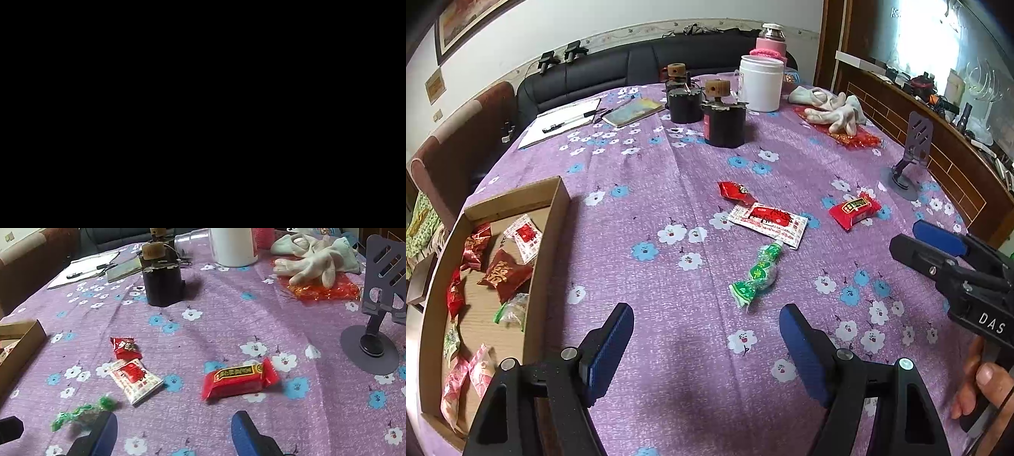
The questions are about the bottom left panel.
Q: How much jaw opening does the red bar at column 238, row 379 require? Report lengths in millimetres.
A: 26
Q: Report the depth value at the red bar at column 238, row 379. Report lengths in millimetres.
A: 191
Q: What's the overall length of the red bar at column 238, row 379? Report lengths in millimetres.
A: 69
